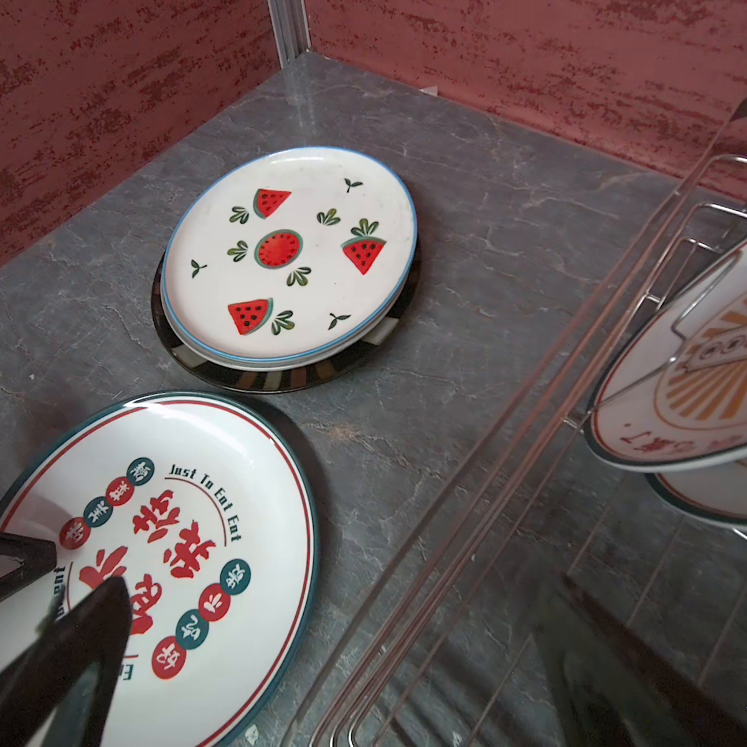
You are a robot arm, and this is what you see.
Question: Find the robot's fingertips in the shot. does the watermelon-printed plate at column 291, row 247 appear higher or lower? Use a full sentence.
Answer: In the shot, the watermelon-printed plate at column 291, row 247 appears higher than the robot's fingertips.

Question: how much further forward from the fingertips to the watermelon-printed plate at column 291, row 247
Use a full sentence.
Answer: To be level with the watermelon-printed plate at column 291, row 247, the gripper must still advance 0.286 metres.

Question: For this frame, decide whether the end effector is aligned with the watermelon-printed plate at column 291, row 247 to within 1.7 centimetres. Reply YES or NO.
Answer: NO.

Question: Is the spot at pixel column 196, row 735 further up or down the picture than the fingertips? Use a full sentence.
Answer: The spot at pixel column 196, row 735 is further down in the picture.

